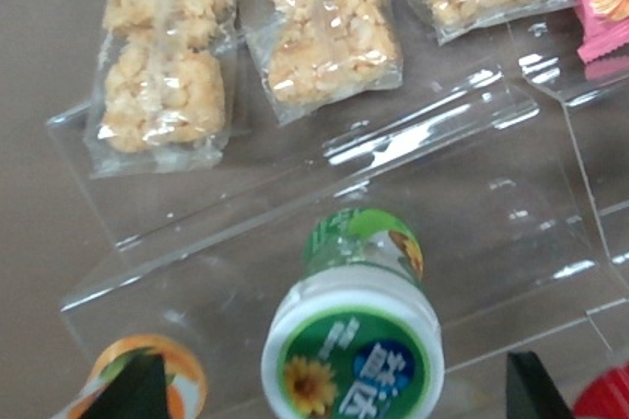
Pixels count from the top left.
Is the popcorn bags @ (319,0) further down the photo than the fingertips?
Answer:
no
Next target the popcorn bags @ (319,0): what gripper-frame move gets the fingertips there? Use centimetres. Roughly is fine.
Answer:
2cm to the left, then 11cm up, then 13cm forward
